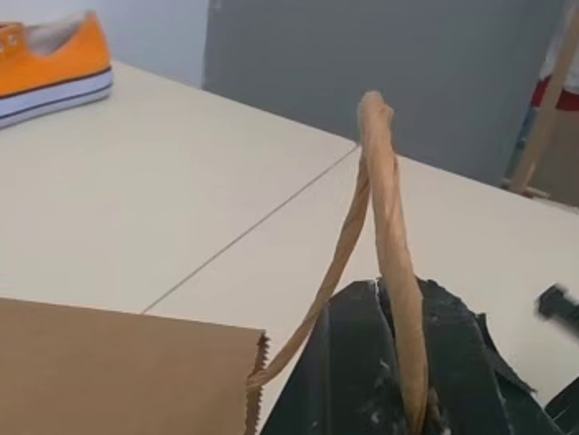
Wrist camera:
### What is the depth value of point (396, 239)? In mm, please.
71

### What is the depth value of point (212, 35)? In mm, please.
961

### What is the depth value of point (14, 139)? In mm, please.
537

